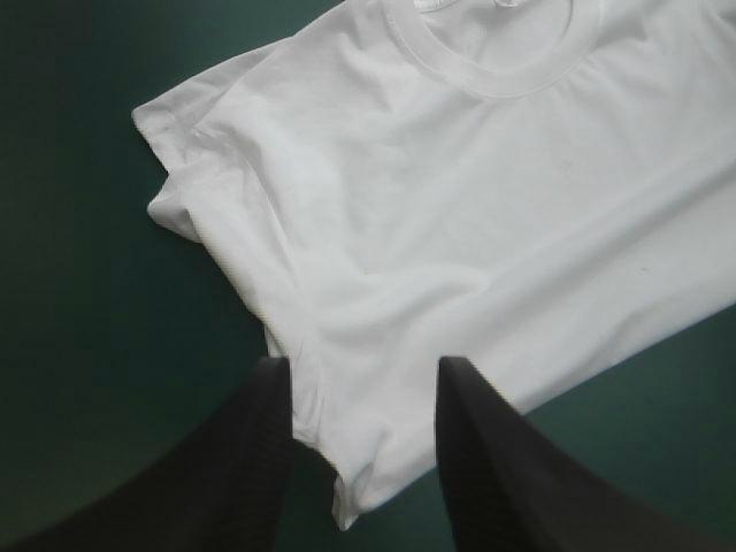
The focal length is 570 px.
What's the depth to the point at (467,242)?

About 38.8 centimeters from the camera.

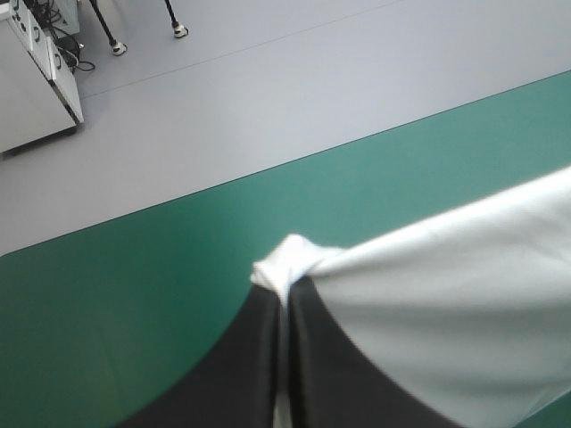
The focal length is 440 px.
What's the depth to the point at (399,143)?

About 69.8 centimeters from the camera.

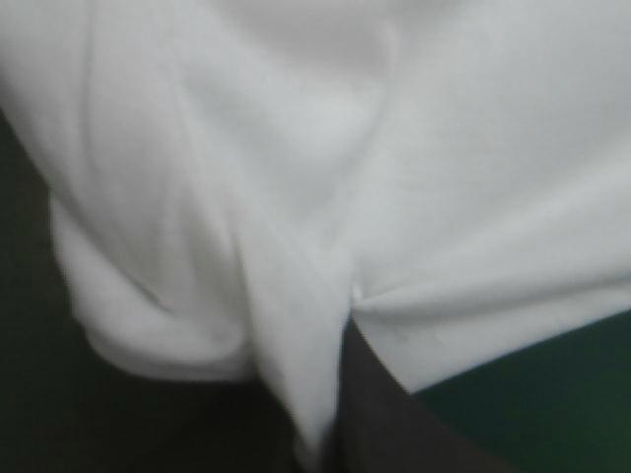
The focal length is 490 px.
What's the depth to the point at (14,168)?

About 10.2 centimeters from the camera.

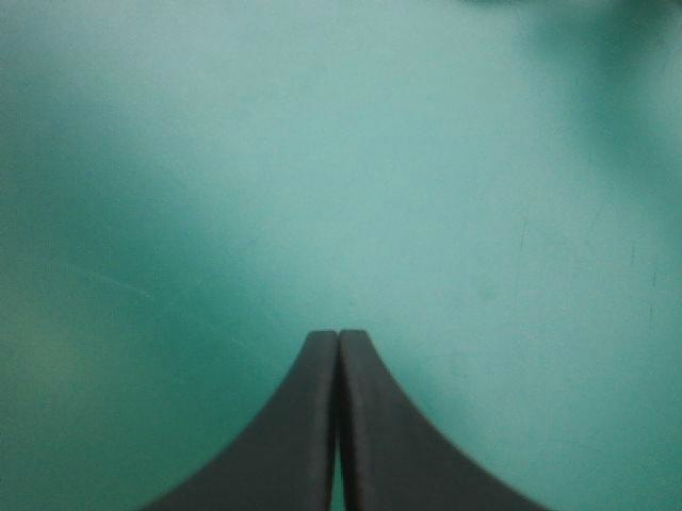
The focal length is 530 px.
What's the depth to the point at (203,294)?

About 36.1 centimeters from the camera.

